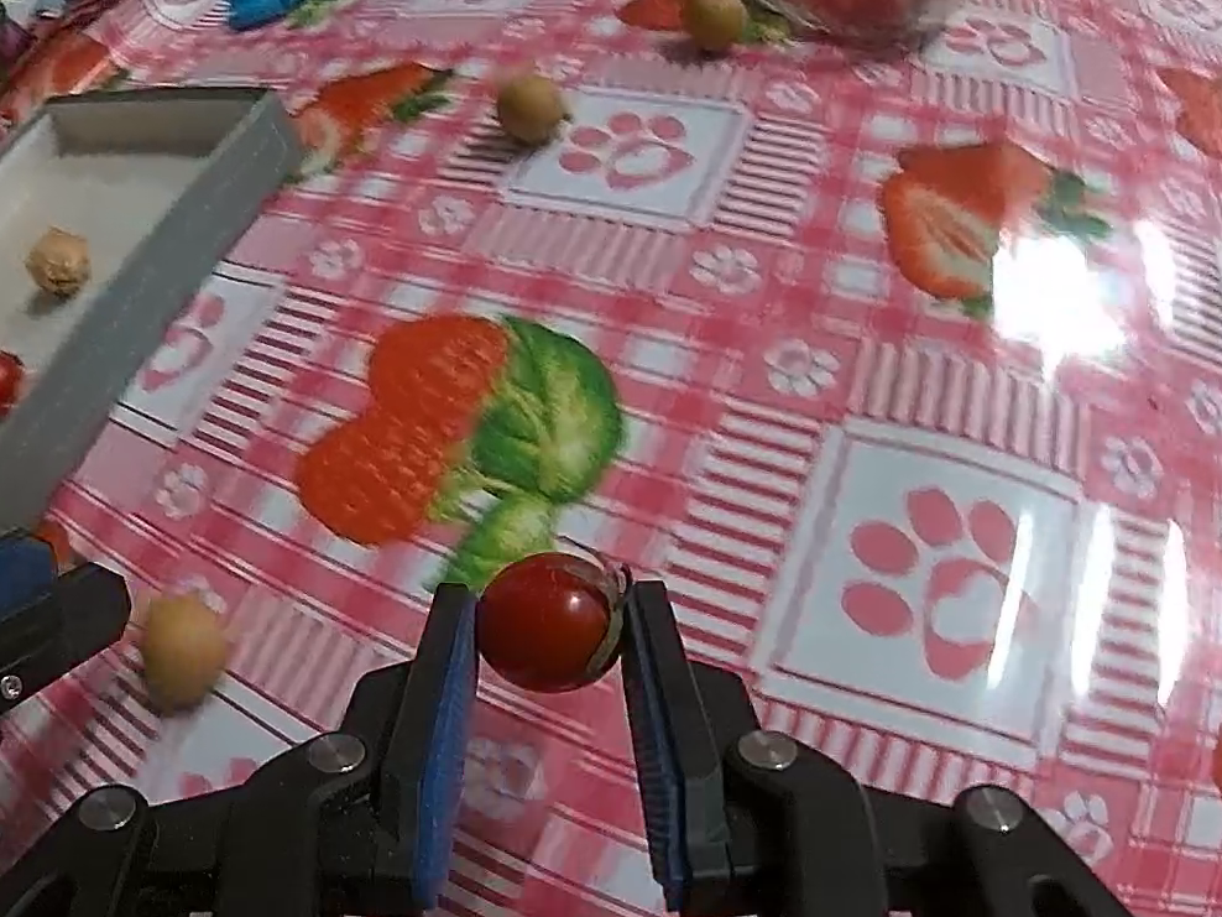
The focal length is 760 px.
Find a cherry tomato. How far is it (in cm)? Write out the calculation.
Position in the image: (547, 613)
Edges: (547, 552), (547, 692)
Span in pixels = 692 - 552 = 140 px
True span ≈ 2.1 cm
Distance = focal length * true span / span in pixels = 760 * 2.1 / 140 = 11.4 cm
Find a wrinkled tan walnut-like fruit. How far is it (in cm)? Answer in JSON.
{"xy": [182, 641], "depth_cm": 16.8}
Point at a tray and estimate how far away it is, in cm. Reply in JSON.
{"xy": [162, 177], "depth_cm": 31.2}
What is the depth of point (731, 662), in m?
0.157
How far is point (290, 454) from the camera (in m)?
0.213
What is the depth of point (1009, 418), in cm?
17.1
